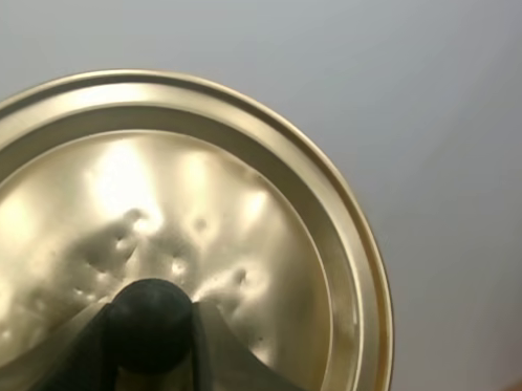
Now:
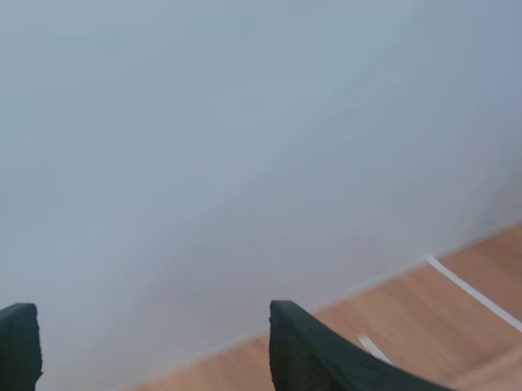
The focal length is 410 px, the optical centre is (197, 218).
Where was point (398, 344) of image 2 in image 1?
out of view
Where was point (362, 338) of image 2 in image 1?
out of view
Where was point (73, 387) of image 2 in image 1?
out of view
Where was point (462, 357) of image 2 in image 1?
out of view
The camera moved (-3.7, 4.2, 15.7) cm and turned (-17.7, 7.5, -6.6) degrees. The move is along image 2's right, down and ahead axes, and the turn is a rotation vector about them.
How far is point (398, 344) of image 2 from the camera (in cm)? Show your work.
Match in image 1: out of view, so can't triangulate
Depth by eye ≈ 46.5 cm
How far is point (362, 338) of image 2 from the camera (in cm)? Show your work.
Match in image 1: out of view, so can't triangulate
Depth by eye ≈ 47.8 cm
